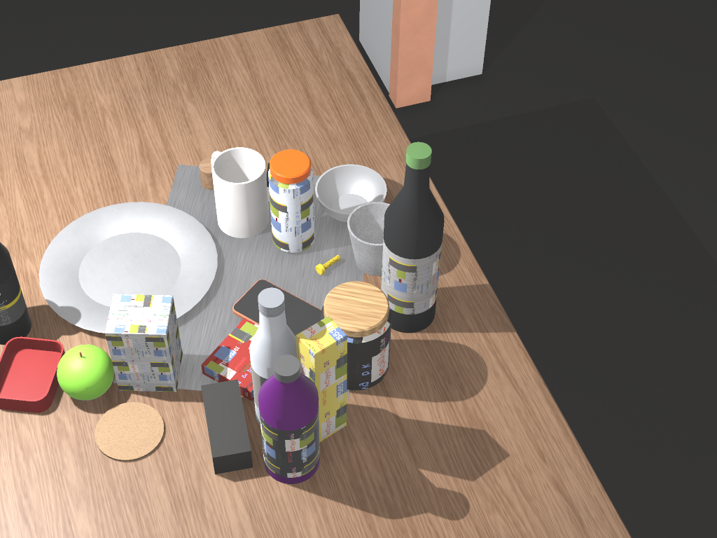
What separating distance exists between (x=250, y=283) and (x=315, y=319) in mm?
118

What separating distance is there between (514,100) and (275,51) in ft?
4.656

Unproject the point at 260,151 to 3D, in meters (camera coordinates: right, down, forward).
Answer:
(-0.153, -0.184, 1.788)

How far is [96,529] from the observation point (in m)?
1.349

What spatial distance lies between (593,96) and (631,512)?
134.3 cm

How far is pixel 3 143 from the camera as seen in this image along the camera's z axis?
1.792 metres

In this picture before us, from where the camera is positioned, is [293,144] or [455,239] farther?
[293,144]

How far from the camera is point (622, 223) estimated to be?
9.596 ft

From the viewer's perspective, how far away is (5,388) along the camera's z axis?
1.478m

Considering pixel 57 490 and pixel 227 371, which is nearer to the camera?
pixel 57 490

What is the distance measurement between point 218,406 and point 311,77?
0.702 m

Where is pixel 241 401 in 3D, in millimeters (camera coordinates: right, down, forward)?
(-146, 166, 1428)

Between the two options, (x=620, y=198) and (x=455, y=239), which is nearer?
(x=455, y=239)

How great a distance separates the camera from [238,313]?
1561 millimetres

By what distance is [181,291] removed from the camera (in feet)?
5.192

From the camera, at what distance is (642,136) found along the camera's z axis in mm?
3149

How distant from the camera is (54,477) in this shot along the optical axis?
4.577ft

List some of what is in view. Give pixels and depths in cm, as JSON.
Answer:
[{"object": "jar", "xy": [363, 330], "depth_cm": 139.4}, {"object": "bottle", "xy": [289, 422], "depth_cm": 129.3}]
